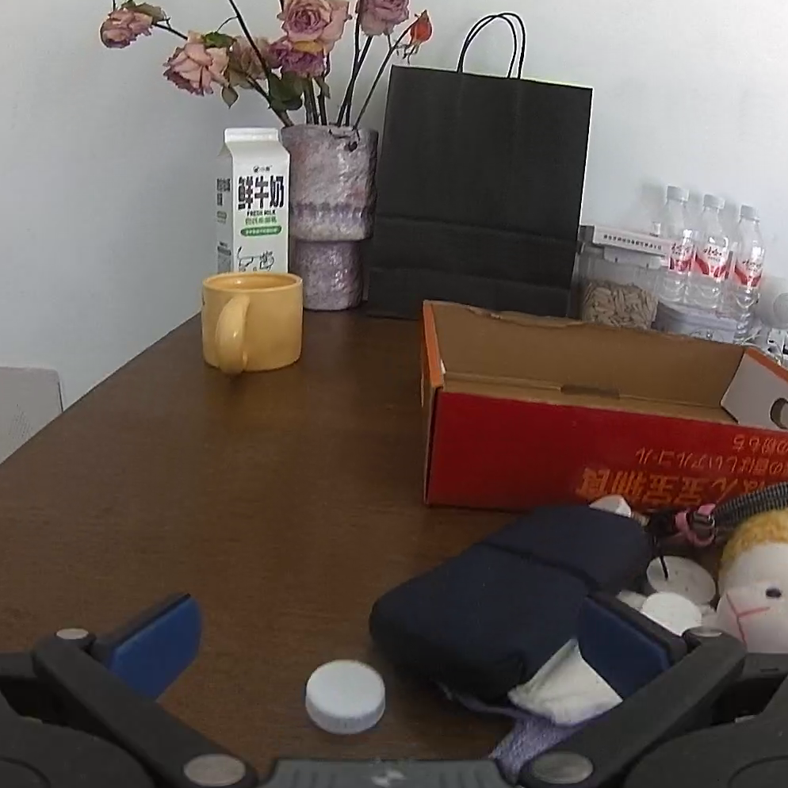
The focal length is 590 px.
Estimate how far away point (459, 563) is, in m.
0.246
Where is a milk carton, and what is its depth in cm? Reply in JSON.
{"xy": [254, 160], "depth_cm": 60.5}
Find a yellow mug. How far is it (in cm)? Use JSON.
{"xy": [250, 321], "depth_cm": 49.1}
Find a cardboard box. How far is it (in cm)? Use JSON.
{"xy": [541, 411], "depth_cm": 29.9}
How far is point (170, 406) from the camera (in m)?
0.441
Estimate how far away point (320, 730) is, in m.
0.195
